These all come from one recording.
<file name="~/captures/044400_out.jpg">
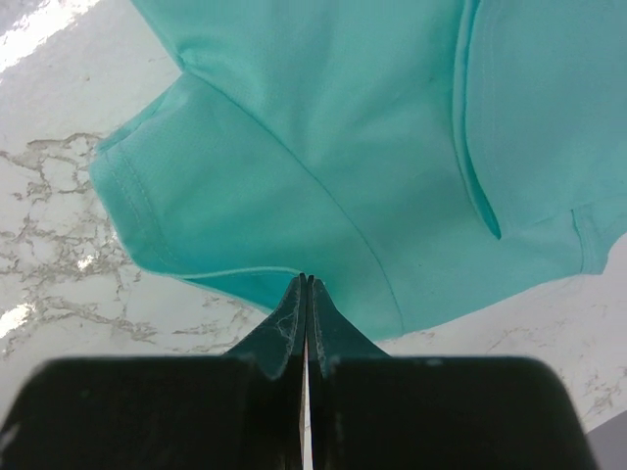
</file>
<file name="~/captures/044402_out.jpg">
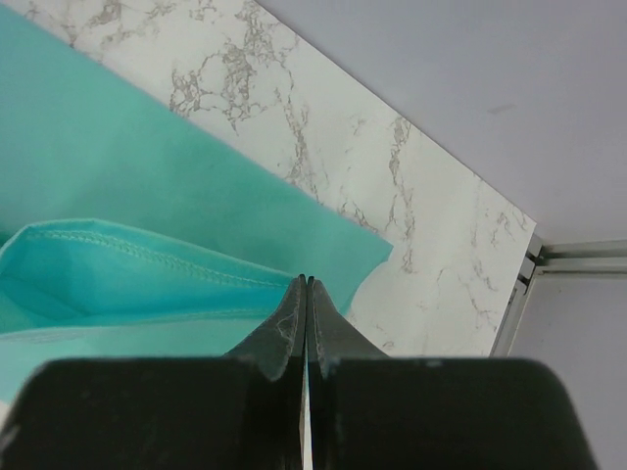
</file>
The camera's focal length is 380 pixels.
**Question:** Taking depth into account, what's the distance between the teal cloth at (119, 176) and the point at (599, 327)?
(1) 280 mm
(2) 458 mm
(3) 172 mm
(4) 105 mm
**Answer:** 2

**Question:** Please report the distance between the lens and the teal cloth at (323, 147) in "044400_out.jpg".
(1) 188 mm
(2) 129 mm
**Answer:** 1

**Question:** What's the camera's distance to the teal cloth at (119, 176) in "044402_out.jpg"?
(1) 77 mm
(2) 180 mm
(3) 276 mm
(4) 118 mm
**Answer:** 3

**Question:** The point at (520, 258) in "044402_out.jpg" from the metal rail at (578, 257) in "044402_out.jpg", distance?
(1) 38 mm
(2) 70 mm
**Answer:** 2

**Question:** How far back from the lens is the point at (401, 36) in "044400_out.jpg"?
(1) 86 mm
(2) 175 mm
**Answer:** 2

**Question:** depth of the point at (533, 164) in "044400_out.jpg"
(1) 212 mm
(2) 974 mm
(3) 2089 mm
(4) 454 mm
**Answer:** 1

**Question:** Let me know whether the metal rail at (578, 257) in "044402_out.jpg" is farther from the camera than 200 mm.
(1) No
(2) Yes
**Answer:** 2

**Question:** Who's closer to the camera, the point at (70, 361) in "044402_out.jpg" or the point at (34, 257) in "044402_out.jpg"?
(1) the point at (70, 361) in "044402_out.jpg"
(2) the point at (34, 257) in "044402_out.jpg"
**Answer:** 1

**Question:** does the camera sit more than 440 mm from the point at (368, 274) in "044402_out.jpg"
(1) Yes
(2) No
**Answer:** 2

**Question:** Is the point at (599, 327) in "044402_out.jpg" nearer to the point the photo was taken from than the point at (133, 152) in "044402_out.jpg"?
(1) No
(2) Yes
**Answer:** 1

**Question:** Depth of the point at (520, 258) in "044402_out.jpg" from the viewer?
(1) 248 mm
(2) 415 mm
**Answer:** 2

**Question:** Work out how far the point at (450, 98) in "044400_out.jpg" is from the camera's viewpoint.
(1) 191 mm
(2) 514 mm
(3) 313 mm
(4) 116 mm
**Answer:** 1

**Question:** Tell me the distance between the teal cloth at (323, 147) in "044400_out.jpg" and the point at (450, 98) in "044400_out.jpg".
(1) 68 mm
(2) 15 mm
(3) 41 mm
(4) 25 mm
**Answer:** 1

